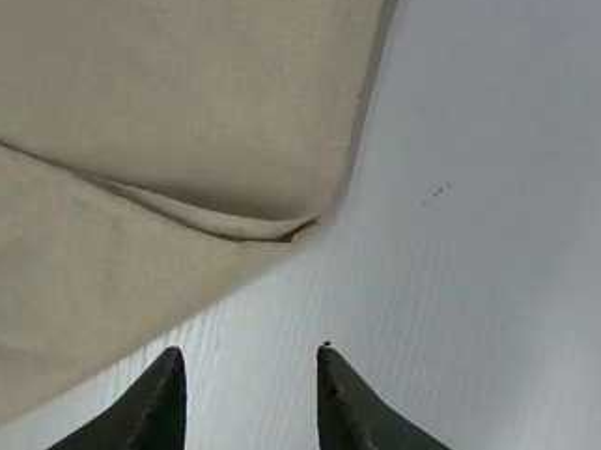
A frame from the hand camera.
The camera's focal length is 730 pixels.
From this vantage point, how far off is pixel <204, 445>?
34.0 cm

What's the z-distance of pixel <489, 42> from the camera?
30.2 cm

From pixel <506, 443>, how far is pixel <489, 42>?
16.6 cm

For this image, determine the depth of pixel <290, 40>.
31.9 cm

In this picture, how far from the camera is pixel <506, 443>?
30.9 cm

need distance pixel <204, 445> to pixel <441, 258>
14.1 cm

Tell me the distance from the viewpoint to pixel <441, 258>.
31.1 cm

